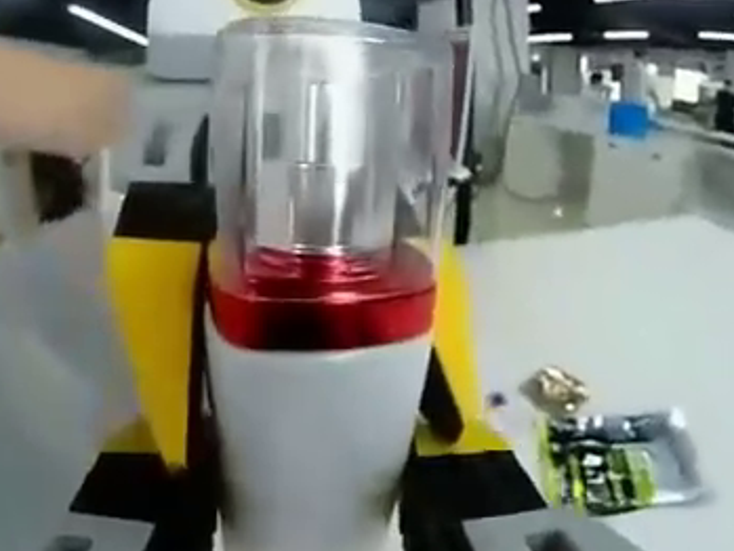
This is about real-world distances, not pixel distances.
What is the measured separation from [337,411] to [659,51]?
18.508 feet

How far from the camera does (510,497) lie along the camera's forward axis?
74 mm

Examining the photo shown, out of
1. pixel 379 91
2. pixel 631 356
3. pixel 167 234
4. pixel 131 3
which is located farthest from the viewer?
pixel 131 3

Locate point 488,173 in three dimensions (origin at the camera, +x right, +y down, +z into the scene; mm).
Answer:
(1163, -927, 4020)

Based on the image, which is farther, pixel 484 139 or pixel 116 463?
pixel 484 139

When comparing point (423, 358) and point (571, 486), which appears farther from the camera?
point (571, 486)

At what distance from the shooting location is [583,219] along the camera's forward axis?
301.2cm

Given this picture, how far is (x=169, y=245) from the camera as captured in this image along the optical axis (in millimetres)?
90

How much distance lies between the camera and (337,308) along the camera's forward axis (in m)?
0.065

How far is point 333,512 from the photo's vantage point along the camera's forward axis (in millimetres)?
79

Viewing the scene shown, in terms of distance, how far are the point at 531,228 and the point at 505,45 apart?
222.5 centimetres

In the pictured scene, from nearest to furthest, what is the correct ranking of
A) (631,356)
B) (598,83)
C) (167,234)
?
(167,234) < (631,356) < (598,83)

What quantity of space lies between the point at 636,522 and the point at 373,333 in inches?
13.35

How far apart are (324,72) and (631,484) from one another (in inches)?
15.13

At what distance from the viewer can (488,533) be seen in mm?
64

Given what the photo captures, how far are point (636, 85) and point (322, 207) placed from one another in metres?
4.740

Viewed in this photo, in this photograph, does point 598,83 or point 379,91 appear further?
point 598,83

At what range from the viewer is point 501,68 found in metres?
4.067

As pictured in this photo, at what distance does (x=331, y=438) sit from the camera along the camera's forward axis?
7.2cm

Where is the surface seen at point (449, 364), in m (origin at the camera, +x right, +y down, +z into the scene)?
(0.018, 0.019, 0.094)

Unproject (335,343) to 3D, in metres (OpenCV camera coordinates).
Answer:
(-0.005, 0.010, 0.066)

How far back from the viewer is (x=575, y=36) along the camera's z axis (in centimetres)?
441.5

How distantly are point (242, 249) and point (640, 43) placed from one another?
18.647 ft
